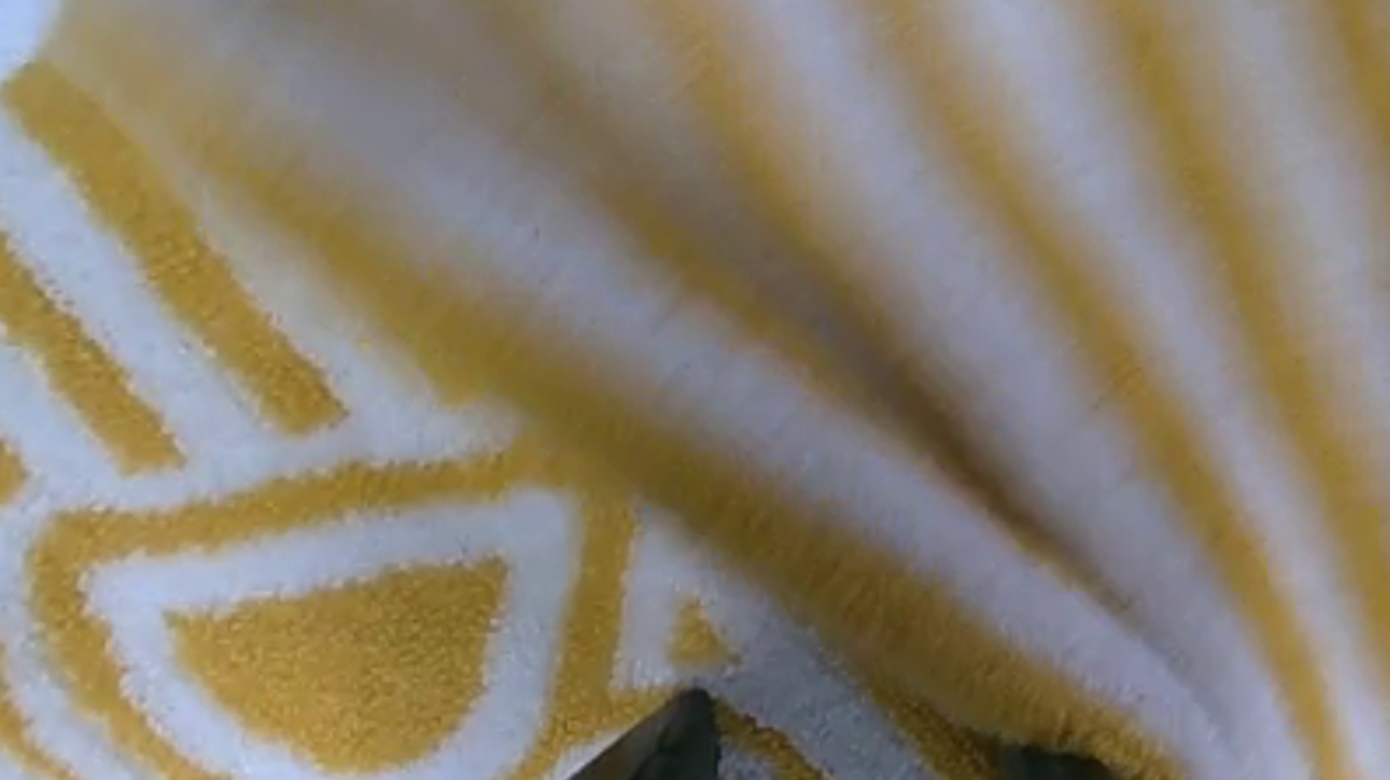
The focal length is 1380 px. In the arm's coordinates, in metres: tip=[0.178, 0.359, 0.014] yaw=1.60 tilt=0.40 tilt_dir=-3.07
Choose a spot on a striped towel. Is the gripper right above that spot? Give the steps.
Striped towel: pixel (1251, 264)
Where the gripper would land: (854, 726)
Offset right in the picture ≈ 0.037 m
Offset up in the picture ≈ 0.052 m
Picture right, in the arm's axes = (cos(yaw), sin(yaw)) = (cos(1.60), sin(1.60)) = (-0.029, 1.000)
Picture up, in the arm's axes = (-sin(yaw), cos(yaw)) = (-1.000, -0.029)
Move = offset right × picture right + offset up × picture up = 0.037 × (-0.029, 1.000) + 0.052 × (-1.000, -0.029) = (-0.053, 0.035) m
Goal = tip + move = (0.178, 0.359) + (-0.053, 0.035) = (0.125, 0.394) m
Distance to move = √((-0.053)² + 0.035²) = 0.064 m
Lined up (within 0.02 m)? 0.064 ≥ 0.02, so no
